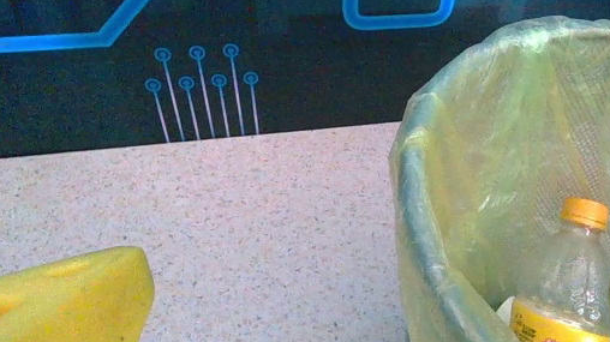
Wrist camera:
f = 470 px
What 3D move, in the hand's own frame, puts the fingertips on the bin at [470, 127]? 49 mm to the right, then 56 mm down, then 156 mm forward
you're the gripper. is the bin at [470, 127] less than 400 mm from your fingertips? Yes
